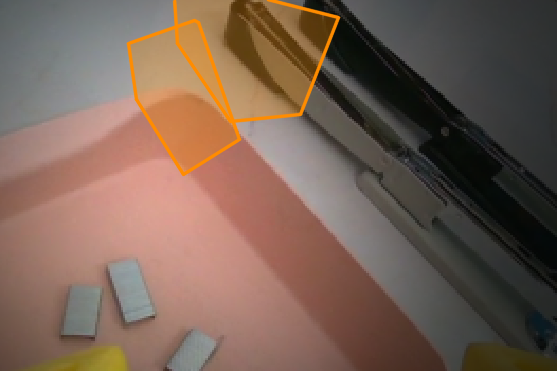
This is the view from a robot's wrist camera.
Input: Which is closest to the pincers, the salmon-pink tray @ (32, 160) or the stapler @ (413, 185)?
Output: salmon-pink tray
